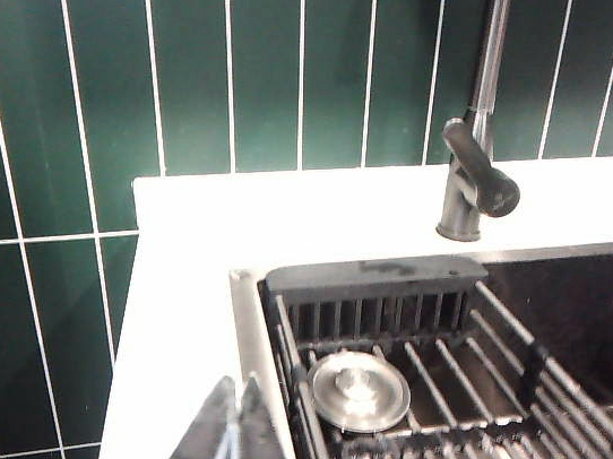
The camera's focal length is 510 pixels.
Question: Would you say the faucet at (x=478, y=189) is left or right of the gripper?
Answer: right

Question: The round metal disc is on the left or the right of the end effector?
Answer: right

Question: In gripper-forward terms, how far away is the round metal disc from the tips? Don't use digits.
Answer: twenty-two centimetres

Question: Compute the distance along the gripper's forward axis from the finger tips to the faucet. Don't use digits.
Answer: thirty-six centimetres

